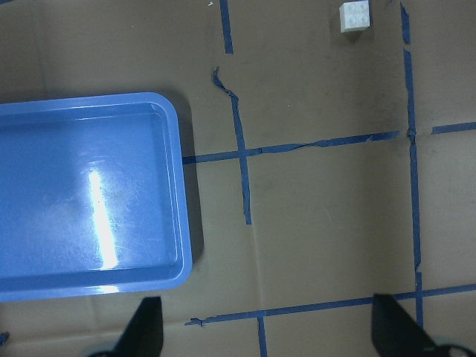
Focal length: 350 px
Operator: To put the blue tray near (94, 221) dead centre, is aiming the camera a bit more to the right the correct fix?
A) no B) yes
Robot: A)
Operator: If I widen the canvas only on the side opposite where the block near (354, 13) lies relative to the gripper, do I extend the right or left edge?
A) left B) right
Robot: A)
